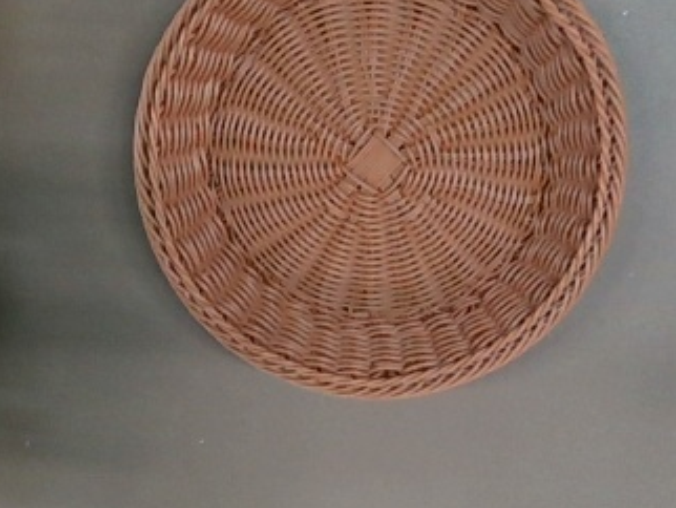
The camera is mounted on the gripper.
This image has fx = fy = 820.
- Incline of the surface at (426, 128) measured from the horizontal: 1°
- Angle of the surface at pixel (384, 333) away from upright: 43°
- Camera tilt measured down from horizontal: 76°
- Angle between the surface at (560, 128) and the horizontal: 54°
